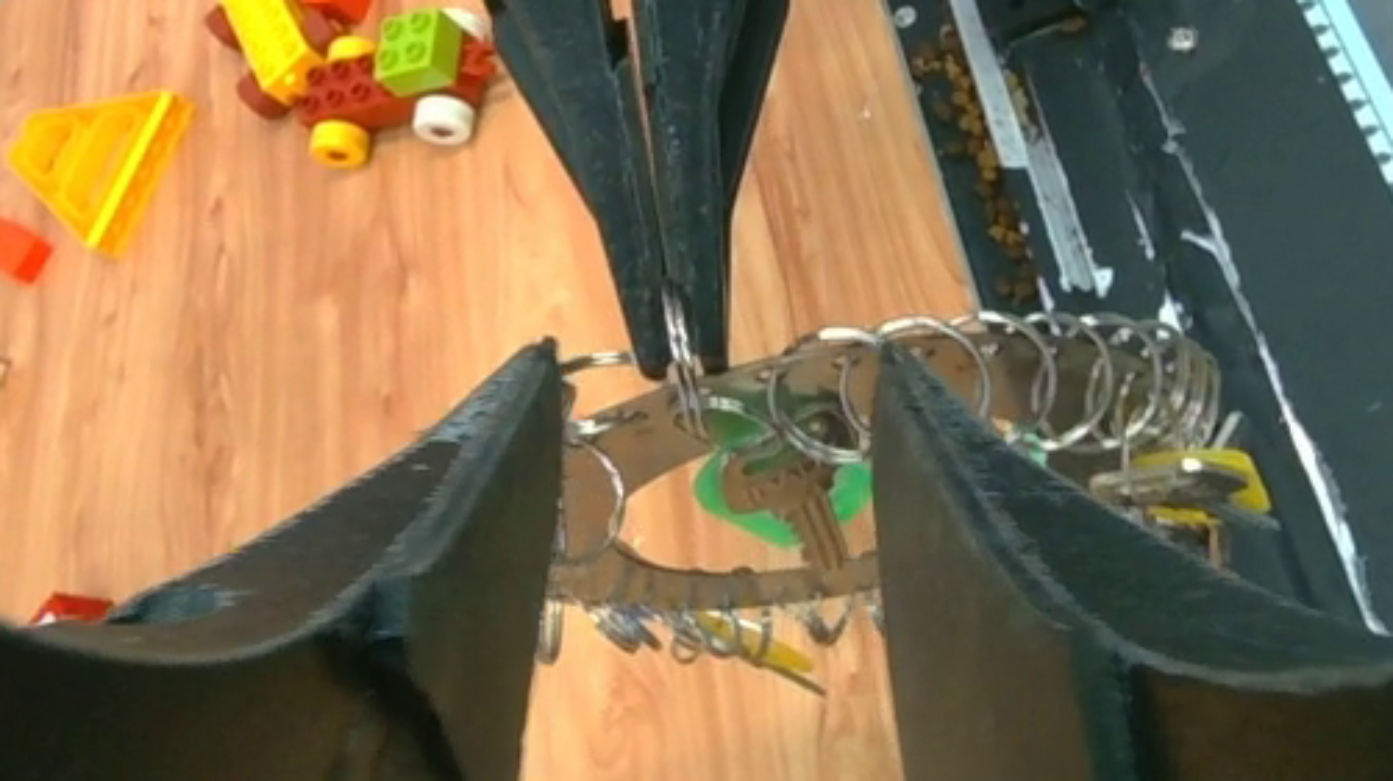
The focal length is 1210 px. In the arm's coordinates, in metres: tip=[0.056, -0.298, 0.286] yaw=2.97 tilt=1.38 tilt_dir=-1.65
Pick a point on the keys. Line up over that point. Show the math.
Keys: pixel (707, 593)
Going straight down, the gripper lands at: (821, 441)
Offset right in the image ≈ -0.019 m
Offset up in the image ≈ -0.020 m
Image right, in the arm's axes = (cos(yaw), sin(yaw)) = (cos(2.97), sin(2.97)) = (-0.985, 0.171)
Image up, in the arm's axes = (-sin(yaw), cos(yaw)) = (-0.171, -0.985)
Move = offset right × image right + offset up × image up = -0.019 × (-0.985, 0.171) + (-0.020) × (-0.171, -0.985) = (0.022, 0.016) m
Goal = tip + move = (0.056, -0.298) + (0.022, 0.016) = (0.078, -0.282) m
Distance to move = √(0.022² + 0.016²) = 0.027 m
Lined up before the move (within 0.02 m)? 0.027 ≥ 0.02, so no
